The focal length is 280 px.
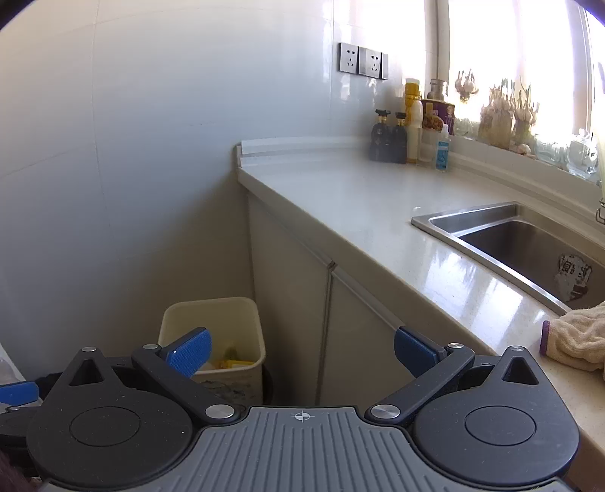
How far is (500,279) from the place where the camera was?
0.753ft

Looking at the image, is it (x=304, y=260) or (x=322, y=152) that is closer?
(x=304, y=260)

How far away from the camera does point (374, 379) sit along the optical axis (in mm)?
327

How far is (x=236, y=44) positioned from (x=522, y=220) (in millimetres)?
726

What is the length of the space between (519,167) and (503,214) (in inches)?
8.39

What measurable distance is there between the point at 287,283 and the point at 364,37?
69.7 centimetres

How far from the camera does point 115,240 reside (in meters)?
0.564

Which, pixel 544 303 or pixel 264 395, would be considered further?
pixel 264 395

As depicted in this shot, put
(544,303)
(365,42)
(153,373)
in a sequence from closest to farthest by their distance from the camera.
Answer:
(153,373)
(544,303)
(365,42)

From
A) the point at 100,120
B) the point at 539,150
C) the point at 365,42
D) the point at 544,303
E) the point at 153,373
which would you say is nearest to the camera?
the point at 153,373

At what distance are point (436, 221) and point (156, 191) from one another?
566mm

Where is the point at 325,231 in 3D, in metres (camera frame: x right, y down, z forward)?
(0.022, -0.034, 0.320)

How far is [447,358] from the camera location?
81 millimetres

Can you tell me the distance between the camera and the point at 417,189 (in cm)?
50.0

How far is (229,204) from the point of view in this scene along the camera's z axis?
0.671m

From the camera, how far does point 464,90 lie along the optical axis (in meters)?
0.634

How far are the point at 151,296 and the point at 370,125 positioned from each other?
0.768m

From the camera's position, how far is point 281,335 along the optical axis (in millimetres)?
658

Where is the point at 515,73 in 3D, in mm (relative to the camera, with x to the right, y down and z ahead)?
(575, -515, 489)

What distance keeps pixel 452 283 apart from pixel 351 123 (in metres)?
0.643

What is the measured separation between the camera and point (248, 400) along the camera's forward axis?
54.5cm

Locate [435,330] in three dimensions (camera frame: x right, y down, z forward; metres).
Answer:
(0.099, 0.052, 0.197)
